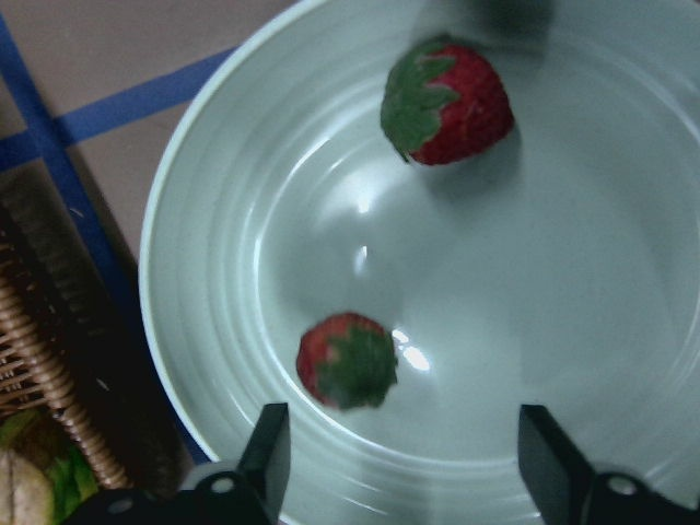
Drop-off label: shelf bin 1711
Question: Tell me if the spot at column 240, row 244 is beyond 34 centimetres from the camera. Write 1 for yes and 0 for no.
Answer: 0

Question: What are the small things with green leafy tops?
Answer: Strawberries

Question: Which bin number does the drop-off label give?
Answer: The drop-off label gives shelf bin 1711.

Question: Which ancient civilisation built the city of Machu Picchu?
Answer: Machu Picchu was built by the Inca civilisation.

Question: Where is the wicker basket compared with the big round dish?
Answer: The wicker basket is to the left of the round dish.

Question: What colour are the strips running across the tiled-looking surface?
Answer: Blue

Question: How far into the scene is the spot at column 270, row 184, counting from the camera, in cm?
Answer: 16.0

